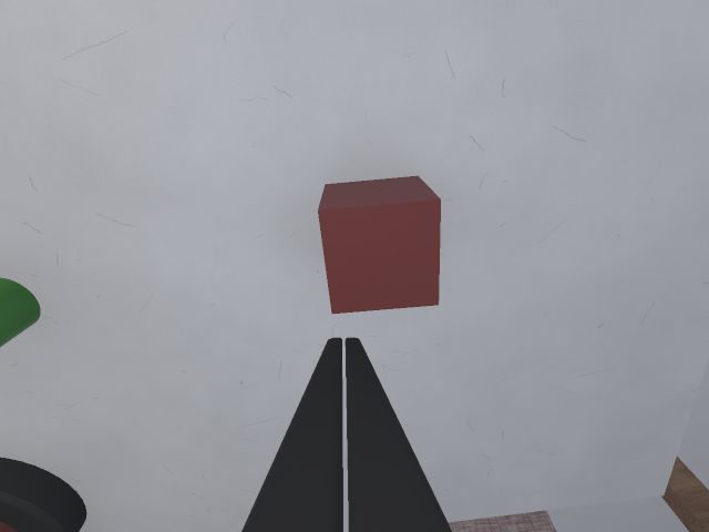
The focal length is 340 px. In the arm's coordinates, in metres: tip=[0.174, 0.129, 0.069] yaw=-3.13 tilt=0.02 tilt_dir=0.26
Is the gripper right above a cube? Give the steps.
Cube: at (381, 244)
Spot straight below the gripper: (344, 282)
Offset right in the picture ~ 0.012 m
Offset up in the picture ~ 0.034 m
Picture right, in the arm's axes = (cos(yaw), sin(yaw)) = (cos(-3.13), sin(-3.13)) = (-1.000, -0.012)
Picture up, in the arm's axes = (-sin(yaw), cos(yaw)) = (0.012, -1.000)
Move = offset right * picture right + offset up * picture up = 0.012 * (-1.000, -0.012) + 0.034 * (0.012, -1.000) = (-0.012, -0.034) m
New position = tip + move = (0.174, 0.129) + (-0.012, -0.034) = (0.162, 0.095) m
Length of the move = sqrt((-0.012)**2 + (-0.034)**2) = 0.036 m
Lined up (within 0.02 m)? 0.036 >= 0.02, so no
